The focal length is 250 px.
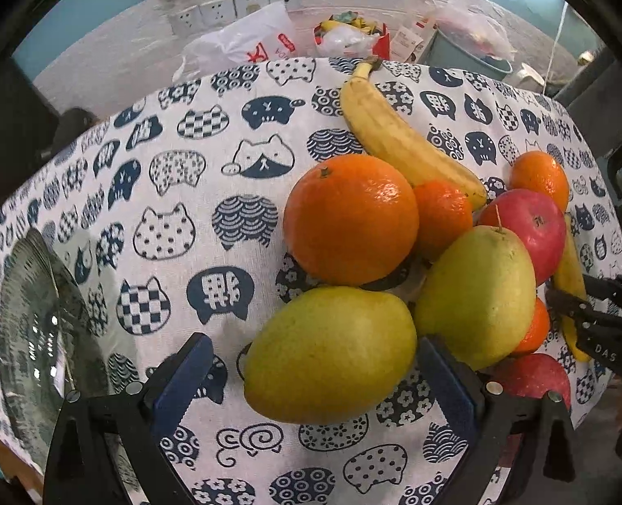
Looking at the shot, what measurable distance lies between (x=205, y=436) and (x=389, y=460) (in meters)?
0.11

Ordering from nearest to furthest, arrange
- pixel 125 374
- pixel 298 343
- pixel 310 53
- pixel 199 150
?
pixel 298 343
pixel 125 374
pixel 199 150
pixel 310 53

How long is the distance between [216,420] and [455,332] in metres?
0.13

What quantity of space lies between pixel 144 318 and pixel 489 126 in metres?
0.32

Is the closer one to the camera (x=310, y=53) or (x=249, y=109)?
(x=249, y=109)

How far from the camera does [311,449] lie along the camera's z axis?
116 millimetres

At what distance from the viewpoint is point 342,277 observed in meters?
0.11

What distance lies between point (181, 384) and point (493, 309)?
0.13m

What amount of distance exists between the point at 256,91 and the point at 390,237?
160mm

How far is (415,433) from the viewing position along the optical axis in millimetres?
121

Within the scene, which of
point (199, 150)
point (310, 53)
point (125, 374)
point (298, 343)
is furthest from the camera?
point (310, 53)

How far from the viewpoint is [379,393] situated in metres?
0.09

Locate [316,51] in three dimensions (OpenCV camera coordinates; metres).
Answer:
(0.011, -0.437, 0.417)

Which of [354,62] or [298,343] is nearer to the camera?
[298,343]

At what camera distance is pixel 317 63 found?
170mm

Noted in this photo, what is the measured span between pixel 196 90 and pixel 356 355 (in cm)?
22.3

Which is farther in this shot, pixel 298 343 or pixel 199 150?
pixel 199 150

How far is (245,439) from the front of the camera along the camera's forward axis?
112 millimetres

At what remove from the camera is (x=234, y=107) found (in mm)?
167

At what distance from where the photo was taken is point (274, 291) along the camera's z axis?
0.14 metres

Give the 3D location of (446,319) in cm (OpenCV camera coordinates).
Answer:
(6.1, 3.0, 9.9)

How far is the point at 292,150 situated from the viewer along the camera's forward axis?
0.542 ft

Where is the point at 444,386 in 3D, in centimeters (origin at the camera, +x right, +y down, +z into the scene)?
(5.1, 5.1, 7.7)
